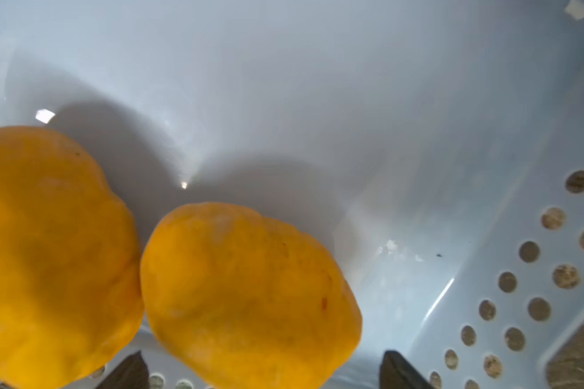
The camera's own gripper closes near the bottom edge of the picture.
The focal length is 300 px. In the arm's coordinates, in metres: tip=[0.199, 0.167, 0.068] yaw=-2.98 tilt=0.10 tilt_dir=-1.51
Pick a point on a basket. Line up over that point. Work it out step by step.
Basket: pixel (484, 155)
Spot straight below the gripper: (263, 362)
Error right in the image ~ 0.094 m
Error up in the image ~ 0.053 m
Image right, in the arm's axes = (cos(yaw), sin(yaw)) = (cos(-2.98), sin(-2.98)) = (-0.987, -0.161)
Image up, in the arm's axes = (-sin(yaw), cos(yaw)) = (0.161, -0.987)
Move = error right * image right + error up * image up = 0.094 * (-0.987, -0.161) + 0.053 * (0.161, -0.987) = (-0.084, -0.067) m
Goal = tip + move = (0.199, 0.167) + (-0.084, -0.067) = (0.115, 0.100) m
Distance to move = sqrt((-0.084)**2 + (-0.067)**2) = 0.107 m
Lined up to begin with (within 0.02 m)? 0.107 >= 0.02, so no
